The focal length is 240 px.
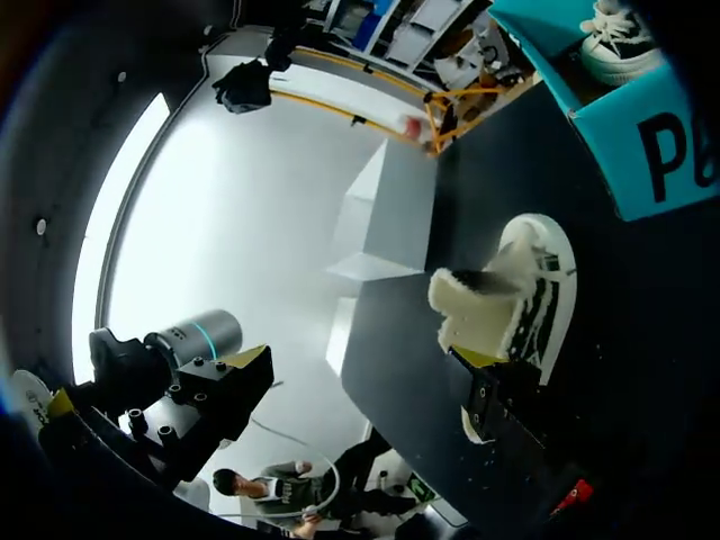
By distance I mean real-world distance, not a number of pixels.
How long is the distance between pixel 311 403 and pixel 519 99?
6.359ft

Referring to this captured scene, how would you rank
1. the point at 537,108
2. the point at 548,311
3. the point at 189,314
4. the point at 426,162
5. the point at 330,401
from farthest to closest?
the point at 330,401
the point at 189,314
the point at 426,162
the point at 537,108
the point at 548,311

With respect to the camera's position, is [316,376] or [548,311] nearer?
[548,311]

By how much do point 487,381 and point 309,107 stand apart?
7.661ft

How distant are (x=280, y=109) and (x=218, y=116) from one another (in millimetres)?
585

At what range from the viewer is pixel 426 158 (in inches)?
20.84

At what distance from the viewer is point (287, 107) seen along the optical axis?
5.656 ft

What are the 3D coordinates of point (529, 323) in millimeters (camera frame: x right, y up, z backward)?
(145, -49, -164)

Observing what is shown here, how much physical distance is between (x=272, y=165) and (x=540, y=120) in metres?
1.80

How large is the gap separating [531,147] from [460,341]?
0.30 m

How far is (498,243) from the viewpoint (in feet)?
1.00

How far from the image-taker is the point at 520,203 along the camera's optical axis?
27.6 cm

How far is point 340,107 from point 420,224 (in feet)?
6.89

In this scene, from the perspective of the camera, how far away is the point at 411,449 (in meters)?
0.33

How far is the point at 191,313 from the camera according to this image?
1.35 metres

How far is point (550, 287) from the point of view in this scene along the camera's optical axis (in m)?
0.17

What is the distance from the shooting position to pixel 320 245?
1.70 meters

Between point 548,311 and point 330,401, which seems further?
point 330,401

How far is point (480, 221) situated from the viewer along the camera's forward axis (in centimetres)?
35.3

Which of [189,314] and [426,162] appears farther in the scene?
[189,314]

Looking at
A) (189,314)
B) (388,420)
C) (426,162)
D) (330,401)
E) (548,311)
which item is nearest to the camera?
(548,311)

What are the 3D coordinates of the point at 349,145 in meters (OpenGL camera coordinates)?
(-0.106, 1.044, -1.861)

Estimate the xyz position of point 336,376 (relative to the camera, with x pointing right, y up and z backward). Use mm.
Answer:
(-182, -808, -1624)
